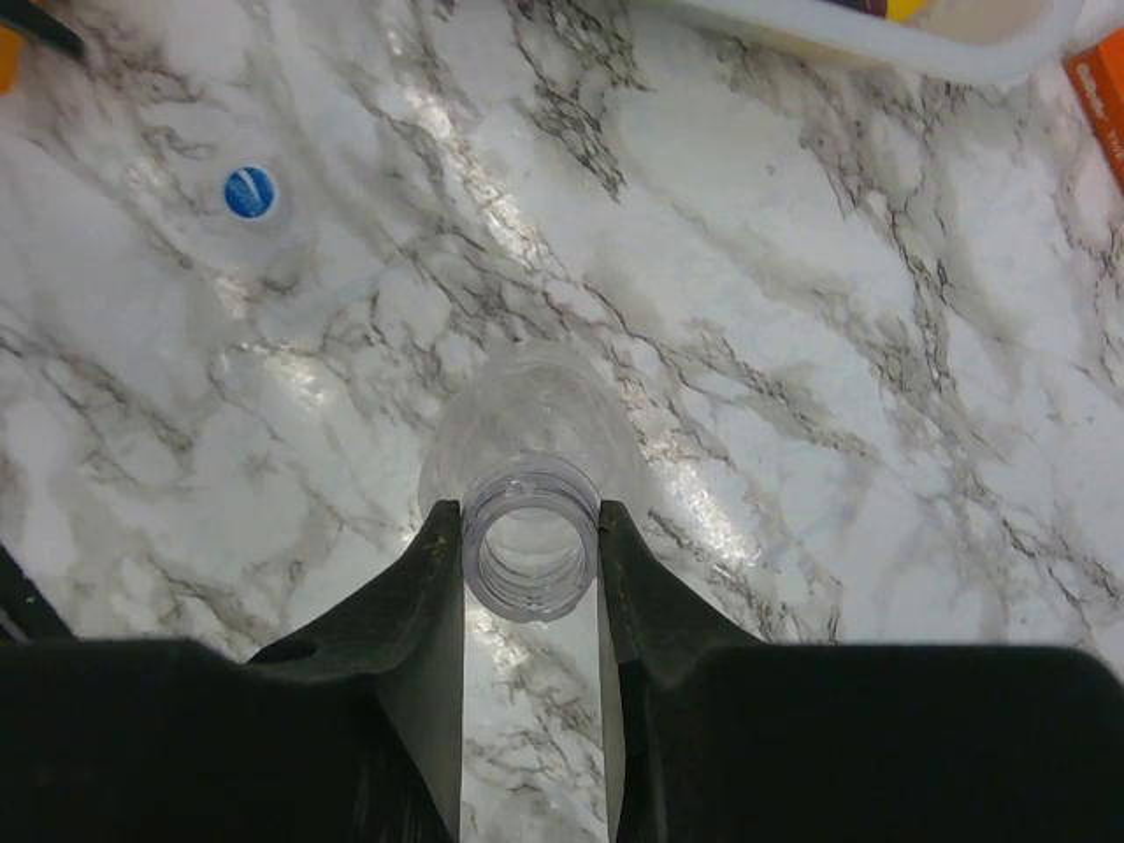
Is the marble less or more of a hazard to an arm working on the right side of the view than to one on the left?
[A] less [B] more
[B] more
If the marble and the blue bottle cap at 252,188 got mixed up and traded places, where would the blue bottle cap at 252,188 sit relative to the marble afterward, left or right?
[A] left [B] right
[B] right
